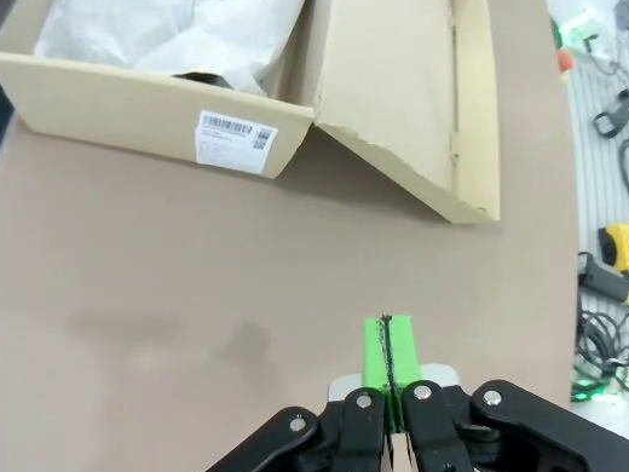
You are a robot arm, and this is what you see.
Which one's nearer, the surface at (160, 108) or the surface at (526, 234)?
the surface at (160, 108)
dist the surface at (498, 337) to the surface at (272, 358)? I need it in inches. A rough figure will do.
9 in
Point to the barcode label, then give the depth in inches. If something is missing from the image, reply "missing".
(235, 139), 11 in
